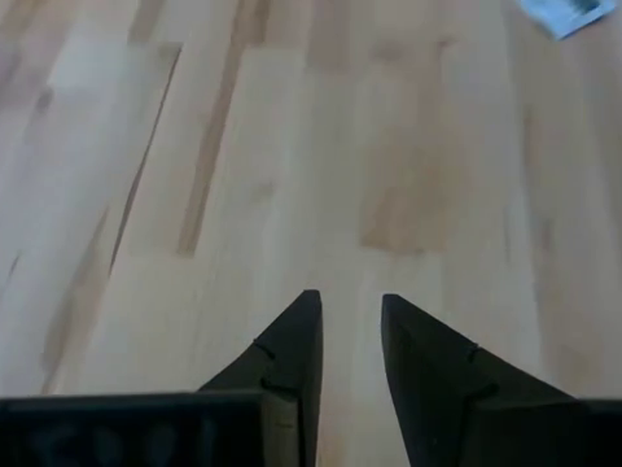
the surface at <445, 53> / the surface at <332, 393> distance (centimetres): 22.3
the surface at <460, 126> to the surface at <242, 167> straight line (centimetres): 13.2
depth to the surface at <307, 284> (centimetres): 21.6
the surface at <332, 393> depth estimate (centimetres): 19.3
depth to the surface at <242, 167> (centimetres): 24.8
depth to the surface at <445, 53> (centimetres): 27.5
